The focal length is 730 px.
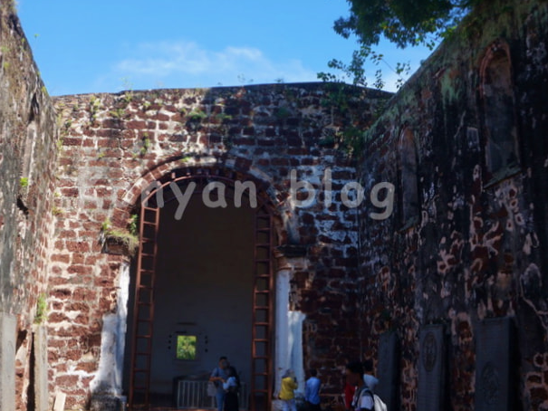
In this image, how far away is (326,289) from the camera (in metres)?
14.2

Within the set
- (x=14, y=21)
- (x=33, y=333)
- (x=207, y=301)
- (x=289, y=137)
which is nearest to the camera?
(x=14, y=21)

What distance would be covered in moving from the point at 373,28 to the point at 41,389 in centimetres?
797

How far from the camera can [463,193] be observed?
33.0 ft

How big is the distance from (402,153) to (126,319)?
596cm

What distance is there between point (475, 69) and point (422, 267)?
10.3 feet

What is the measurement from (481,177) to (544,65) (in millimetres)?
1850

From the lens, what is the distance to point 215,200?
1688 centimetres

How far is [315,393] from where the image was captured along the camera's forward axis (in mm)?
11470

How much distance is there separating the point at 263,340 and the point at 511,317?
21.8 ft

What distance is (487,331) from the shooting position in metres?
8.92

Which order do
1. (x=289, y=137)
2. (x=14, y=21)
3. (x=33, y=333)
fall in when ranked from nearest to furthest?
1. (x=14, y=21)
2. (x=33, y=333)
3. (x=289, y=137)

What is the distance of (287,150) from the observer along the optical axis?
1471 cm

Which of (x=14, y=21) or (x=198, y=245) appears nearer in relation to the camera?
(x=14, y=21)

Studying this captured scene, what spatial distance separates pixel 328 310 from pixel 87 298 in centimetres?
454

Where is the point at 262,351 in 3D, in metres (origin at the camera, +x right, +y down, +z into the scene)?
(-0.31, 3.75, 18.89)

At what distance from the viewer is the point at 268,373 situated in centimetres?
1411

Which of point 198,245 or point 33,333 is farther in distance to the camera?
point 198,245

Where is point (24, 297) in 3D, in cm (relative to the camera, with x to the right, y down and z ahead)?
(-395, 146, 1146)

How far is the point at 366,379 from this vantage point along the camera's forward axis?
20.8ft

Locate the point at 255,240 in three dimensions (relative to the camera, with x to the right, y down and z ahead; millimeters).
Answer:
(-371, 702, 14797)

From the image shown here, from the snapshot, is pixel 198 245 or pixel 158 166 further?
pixel 198 245

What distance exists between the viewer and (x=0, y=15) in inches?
360
